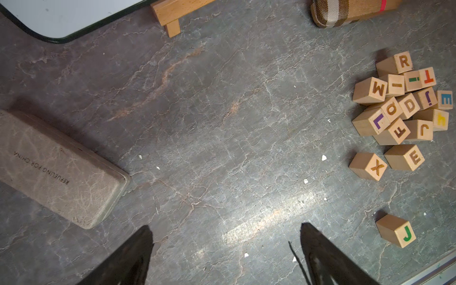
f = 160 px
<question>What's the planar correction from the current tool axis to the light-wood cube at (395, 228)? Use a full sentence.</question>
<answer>To line the gripper up with the light-wood cube at (395, 228) in its own frame, it should move 26.8 cm to the right and 14.1 cm down.</answer>
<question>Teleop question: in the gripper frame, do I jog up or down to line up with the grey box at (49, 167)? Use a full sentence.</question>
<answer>To aim directly at the grey box at (49, 167), the end effector must shift, in its own frame, down.</answer>
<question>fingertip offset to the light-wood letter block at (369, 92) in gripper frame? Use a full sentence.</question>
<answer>The three-part move needed to put the fingertips on the light-wood letter block at (369, 92) is 22.7 cm to the right, 3.9 cm up and 19.6 cm forward.</answer>
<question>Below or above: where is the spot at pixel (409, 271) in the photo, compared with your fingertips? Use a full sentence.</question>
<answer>The spot at pixel (409, 271) appears below the fingertips in the photo.</answer>
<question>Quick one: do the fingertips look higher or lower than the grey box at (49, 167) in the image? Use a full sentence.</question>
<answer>The fingertips are lower in the image.</answer>
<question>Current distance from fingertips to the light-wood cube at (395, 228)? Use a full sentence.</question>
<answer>From the end effector fingertips to the light-wood cube at (395, 228) it is 32.0 cm.</answer>
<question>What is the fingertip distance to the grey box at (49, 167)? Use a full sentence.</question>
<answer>The separation between the fingertips and the grey box at (49, 167) measures 23.1 cm.</answer>
